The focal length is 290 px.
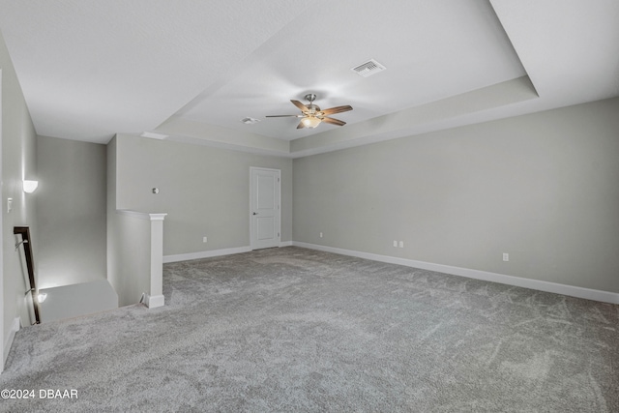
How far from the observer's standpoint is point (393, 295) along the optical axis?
3.68 metres

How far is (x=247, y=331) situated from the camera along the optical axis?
2.64m

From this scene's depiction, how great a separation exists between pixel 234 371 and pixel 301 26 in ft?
9.05

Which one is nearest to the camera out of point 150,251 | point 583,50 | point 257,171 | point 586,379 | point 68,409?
point 68,409

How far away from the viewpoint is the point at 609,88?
10.5 feet

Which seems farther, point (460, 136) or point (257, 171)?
point (257, 171)

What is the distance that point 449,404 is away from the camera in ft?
5.55

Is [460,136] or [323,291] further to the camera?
[460,136]

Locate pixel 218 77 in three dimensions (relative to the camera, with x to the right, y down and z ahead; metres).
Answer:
(-0.89, -1.25, 2.81)

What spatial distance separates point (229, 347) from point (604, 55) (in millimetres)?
4108

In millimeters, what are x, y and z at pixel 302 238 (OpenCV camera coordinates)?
(-189, 833, 7520)

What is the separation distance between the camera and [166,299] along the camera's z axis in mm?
3494

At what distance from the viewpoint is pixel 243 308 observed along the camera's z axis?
10.6 ft

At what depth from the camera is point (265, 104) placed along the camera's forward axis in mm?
4383

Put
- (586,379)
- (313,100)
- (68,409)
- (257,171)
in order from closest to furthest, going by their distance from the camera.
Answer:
1. (68,409)
2. (586,379)
3. (313,100)
4. (257,171)

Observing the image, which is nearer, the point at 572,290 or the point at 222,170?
the point at 572,290

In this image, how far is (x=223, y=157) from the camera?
6.44m

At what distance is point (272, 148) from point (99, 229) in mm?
3946

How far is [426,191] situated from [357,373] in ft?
12.7

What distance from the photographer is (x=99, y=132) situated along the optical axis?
16.4ft

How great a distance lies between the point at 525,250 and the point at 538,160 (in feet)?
4.19

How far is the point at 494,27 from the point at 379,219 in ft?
12.5

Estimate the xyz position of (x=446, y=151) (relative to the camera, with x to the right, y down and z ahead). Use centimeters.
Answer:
(231, -93, 486)
